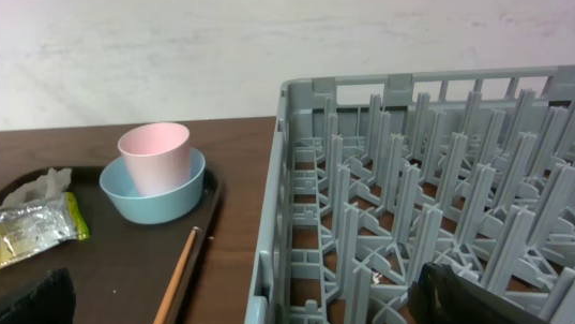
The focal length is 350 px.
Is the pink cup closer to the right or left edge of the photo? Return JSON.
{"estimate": "left"}
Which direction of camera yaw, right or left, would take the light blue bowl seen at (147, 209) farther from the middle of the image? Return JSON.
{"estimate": "right"}
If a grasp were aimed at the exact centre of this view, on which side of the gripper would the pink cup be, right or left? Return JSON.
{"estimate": "left"}
